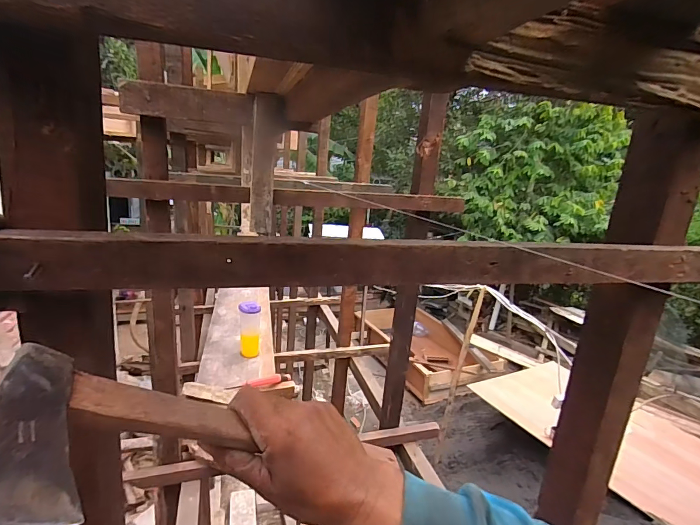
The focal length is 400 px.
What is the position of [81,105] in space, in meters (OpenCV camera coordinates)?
(-0.206, -0.121, 0.309)

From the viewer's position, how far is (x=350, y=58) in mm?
296

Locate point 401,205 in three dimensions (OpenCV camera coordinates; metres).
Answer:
(0.147, -0.162, 1.134)

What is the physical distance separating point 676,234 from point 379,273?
1.314 ft

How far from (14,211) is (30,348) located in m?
0.14

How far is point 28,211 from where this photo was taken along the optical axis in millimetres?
304

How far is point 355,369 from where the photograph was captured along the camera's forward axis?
1782mm

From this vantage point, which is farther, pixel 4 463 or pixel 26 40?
pixel 26 40

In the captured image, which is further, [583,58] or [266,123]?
[266,123]

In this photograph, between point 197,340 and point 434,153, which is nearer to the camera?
point 434,153

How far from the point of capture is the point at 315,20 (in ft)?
0.91

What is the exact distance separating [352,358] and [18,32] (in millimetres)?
1683

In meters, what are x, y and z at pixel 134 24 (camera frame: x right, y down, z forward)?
(-0.136, -0.151, 0.254)

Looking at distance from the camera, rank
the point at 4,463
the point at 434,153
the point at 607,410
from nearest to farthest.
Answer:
the point at 4,463 → the point at 607,410 → the point at 434,153

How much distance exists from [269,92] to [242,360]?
1.11 m

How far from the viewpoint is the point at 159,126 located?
93.5 centimetres

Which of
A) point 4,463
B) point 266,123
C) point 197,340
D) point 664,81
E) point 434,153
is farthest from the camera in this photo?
point 197,340

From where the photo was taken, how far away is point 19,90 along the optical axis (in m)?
0.28

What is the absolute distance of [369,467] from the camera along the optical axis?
0.31 meters

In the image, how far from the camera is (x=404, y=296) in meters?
1.21

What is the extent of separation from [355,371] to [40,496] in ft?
5.41

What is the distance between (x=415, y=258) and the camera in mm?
372

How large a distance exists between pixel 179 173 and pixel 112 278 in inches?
47.82
